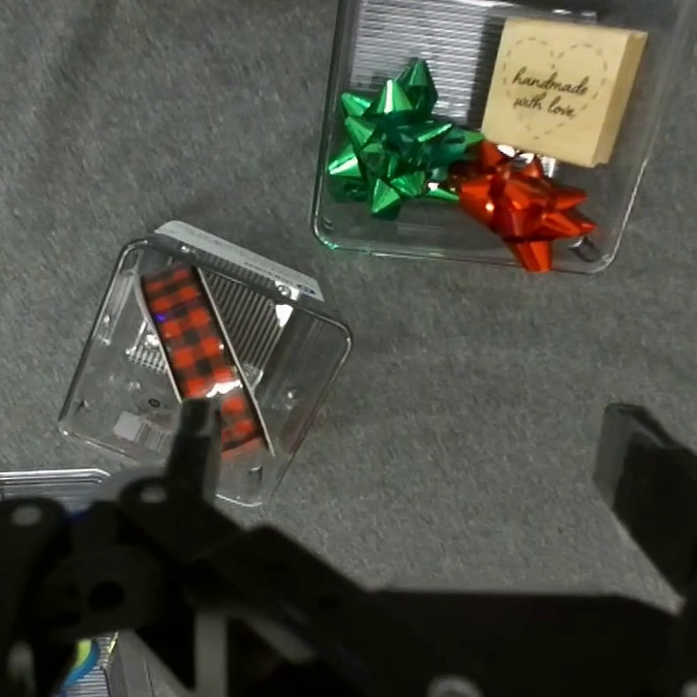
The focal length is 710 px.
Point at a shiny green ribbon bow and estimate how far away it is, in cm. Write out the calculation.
Pixel: (397, 156)
Edge pixels: (332, 179), (450, 122)
Size in pixels = sqrt((450 - 332)^2 + (179 - 122)^2) = 131 px
Physical size ≈ 5.6 cm
Distance from the camera = focal length * physical size / size in pixels = 710 * 5.6 / 131 = 30.4 cm
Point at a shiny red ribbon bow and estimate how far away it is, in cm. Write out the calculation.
Pixel: (513, 199)
Edge pixels: (475, 154), (561, 237)
Size in pixels = sqrt((561 - 475)^2 + (237 - 154)^2) = 120 px
Physical size ≈ 5.4 cm
Distance from the camera = focal length * physical size / size in pixels = 710 * 5.4 / 120 = 32.0 cm
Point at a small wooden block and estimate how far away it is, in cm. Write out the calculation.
Pixel: (565, 66)
Edge pixels: (494, 72), (626, 101)
Size in pixels = sqrt((626 - 494)^2 + (101 - 72)^2) = 135 px
Physical size ≈ 5.4 cm
Distance from the camera = focal length * physical size / size in pixels = 710 * 5.4 / 135 = 28.4 cm
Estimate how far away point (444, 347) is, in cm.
38.1
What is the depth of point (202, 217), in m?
0.355
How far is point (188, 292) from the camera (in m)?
0.288
